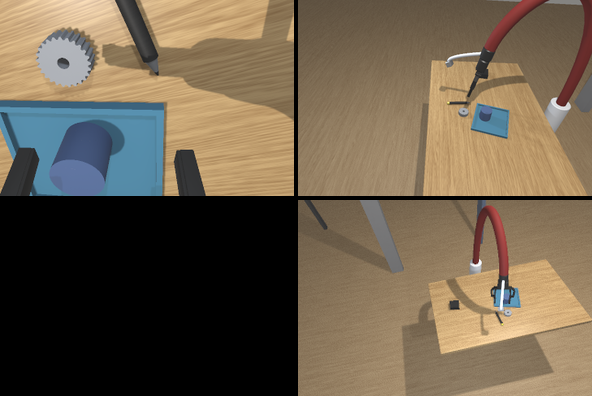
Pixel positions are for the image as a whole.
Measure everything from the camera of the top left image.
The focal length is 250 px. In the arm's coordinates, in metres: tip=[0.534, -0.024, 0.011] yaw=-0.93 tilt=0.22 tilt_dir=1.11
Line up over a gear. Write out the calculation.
Gear: at (69, 50)
Where the gripper would land: (124, 66)
Offset right in the image ~ -0.041 m
Offset up in the image ~ 0.020 m
Image right, in the arm's axes = (cos(yaw), sin(yaw)) = (cos(-0.93), sin(-0.93)) = (0.598, -0.802)
Image up, in the arm's axes = (-sin(yaw), cos(yaw)) = (0.802, 0.598)
Move = offset right * image right + offset up * image up = -0.041 * (0.598, -0.802) + 0.020 * (0.802, 0.598) = (-0.008, 0.045) m
New position = tip + move = (0.534, -0.024) + (-0.008, 0.045) = (0.526, 0.021) m
Length of the move = sqrt((-0.008)**2 + 0.045**2) = 0.046 m
Lined up already (within 0.02 m)? 0.046 >= 0.02, so no
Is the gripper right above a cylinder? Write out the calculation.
Cylinder: at (82, 160)
Where the gripper would land: (124, 66)
Offset right in the image ~ -0.029 m
Offset up in the image ~ -0.063 m
Image right, in the arm's axes = (cos(yaw), sin(yaw)) = (cos(-0.93), sin(-0.93)) = (0.598, -0.802)
Image up, in the arm's axes = (-sin(yaw), cos(yaw)) = (0.802, 0.598)
Move = offset right * image right + offset up * image up = -0.029 * (0.598, -0.802) + (-0.063) * (0.802, 0.598) = (-0.068, -0.014) m
New position = tip + move = (0.534, -0.024) + (-0.068, -0.014) = (0.466, -0.038) m
Length of the move = sqrt((-0.068)**2 + (-0.014)**2) = 0.069 m
Lined up (within 0.02 m)? 0.069 >= 0.02, so no
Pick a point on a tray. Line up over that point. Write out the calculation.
Tray: at (127, 154)
Where the gripper would land: (124, 66)
Offset right in the image ~ 0.005 m
Offset up in the image ~ -0.101 m
Image right, in the arm's axes = (cos(yaw), sin(yaw)) = (cos(-0.93), sin(-0.93)) = (0.598, -0.802)
Image up, in the arm's axes = (-sin(yaw), cos(yaw)) = (0.802, 0.598)
Move = offset right * image right + offset up * image up = 0.005 * (0.598, -0.802) + (-0.101) * (0.802, 0.598) = (-0.078, -0.064) m
New position = tip + move = (0.534, -0.024) + (-0.078, -0.064) = (0.456, -0.088) m
Length of the move = sqrt((-0.078)**2 + (-0.064)**2) = 0.101 m
Lined up already (within 0.02 m)? 0.101 >= 0.02, so no
